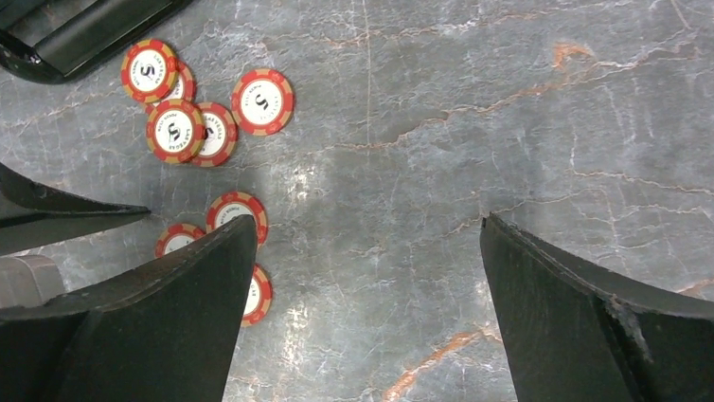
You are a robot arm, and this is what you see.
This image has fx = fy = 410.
Q: Which way should I jog the tool to line it up with the case handle at (x=95, y=13), left or right?
A: Left.
Q: The chips at (x=261, y=101), relative to the gripper: left side or right side?
A: Left.
Q: What is the projected distance from the fingertips to the case handle at (x=95, y=13) along the approach direction, in millimetres?
A: Roughly 145 millimetres.
